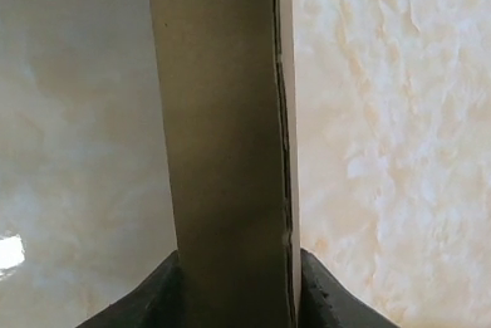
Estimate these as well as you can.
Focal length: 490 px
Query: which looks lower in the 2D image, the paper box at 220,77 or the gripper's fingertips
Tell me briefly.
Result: The gripper's fingertips are lower in the 2D image.
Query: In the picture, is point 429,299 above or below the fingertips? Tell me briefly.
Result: Point 429,299 appears below the fingertips in the picture.
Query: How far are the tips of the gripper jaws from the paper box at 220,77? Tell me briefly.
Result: Right now, the paper box at 220,77 is 0.068 m from the gripper tips.
